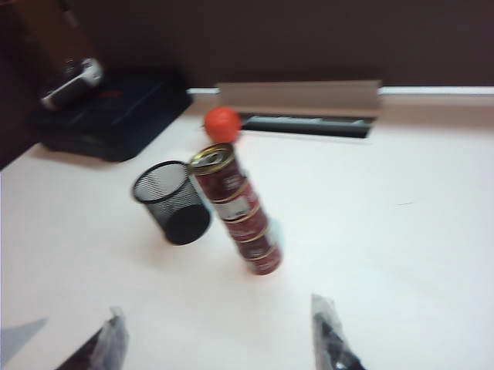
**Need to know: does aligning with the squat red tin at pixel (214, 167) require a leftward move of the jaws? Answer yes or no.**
Yes.

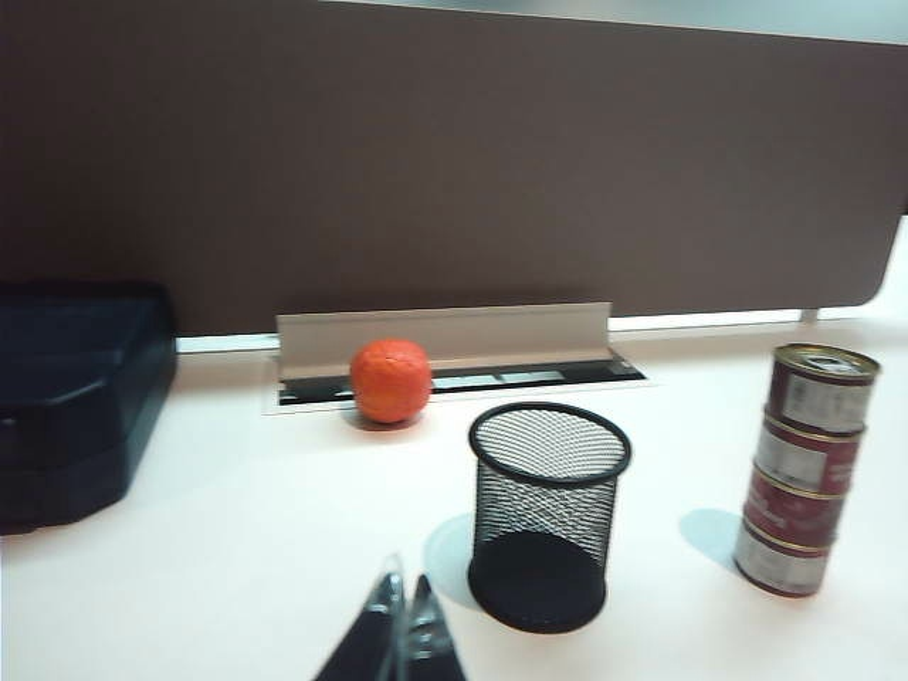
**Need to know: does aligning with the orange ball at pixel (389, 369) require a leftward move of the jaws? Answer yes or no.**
Yes.

